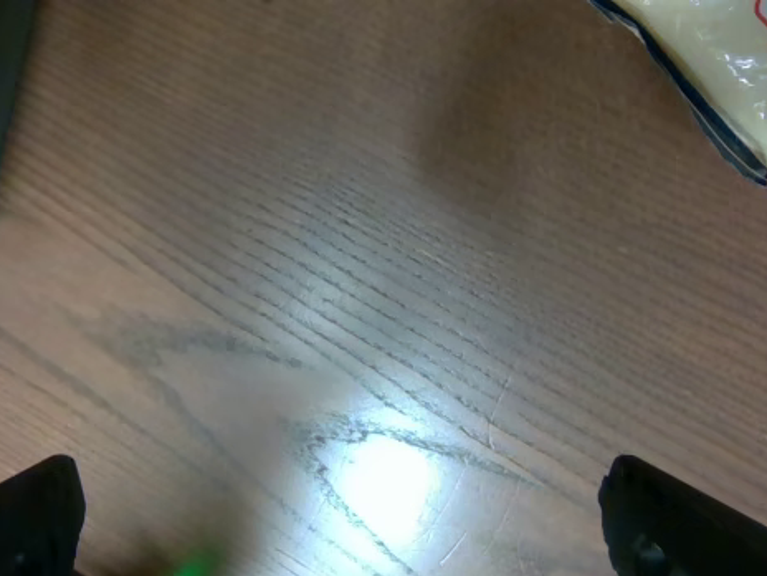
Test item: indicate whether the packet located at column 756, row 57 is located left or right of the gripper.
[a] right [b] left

a

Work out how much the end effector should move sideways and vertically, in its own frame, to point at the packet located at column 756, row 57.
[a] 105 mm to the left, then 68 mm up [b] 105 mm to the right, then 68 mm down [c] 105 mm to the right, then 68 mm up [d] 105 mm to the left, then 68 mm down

c

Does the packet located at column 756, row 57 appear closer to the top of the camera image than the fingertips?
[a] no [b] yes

b

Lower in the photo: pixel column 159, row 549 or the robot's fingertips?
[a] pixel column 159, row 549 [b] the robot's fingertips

a

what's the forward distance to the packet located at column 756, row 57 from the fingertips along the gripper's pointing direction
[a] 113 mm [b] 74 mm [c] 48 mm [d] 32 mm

b

